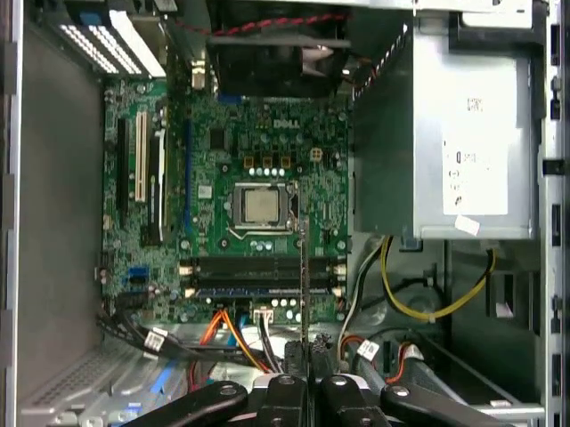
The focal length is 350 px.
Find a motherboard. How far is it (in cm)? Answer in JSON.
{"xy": [215, 178], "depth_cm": 35.5}
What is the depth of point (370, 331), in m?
0.370
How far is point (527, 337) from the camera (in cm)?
24.0
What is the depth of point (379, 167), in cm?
29.0
